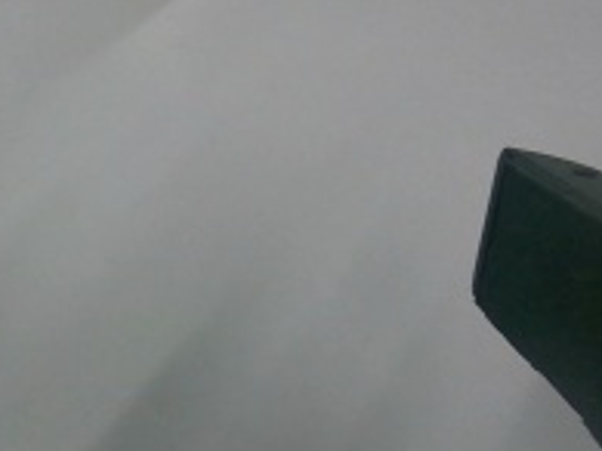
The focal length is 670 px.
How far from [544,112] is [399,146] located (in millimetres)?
38

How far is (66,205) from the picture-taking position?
15.2 centimetres

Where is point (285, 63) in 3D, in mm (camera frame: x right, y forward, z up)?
(-5, 184, 44)

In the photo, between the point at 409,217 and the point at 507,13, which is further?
the point at 507,13

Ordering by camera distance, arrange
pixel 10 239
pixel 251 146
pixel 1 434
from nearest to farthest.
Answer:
pixel 1 434 → pixel 10 239 → pixel 251 146

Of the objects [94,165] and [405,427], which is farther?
[94,165]

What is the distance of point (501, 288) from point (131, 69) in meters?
0.118

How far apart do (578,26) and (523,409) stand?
0.113m

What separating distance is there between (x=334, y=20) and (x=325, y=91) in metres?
0.028

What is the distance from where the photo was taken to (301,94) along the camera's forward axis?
0.582ft

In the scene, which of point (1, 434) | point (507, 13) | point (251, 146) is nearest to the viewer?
point (1, 434)

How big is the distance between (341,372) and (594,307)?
59 millimetres

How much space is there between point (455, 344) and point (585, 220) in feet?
0.196

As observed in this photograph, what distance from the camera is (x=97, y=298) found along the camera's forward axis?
5.53 inches

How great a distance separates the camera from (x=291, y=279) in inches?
5.81

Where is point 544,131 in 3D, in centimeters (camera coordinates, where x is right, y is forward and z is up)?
(5.8, 17.7, 2.3)

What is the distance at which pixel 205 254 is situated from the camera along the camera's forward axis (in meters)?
0.149

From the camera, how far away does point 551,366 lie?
96mm

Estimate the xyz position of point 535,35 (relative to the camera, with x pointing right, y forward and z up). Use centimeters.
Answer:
(6.2, 19.6, 5.2)

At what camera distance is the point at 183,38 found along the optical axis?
18.6 centimetres

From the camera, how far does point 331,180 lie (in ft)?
0.535

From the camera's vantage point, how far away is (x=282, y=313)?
143 mm

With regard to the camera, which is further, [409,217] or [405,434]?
[409,217]
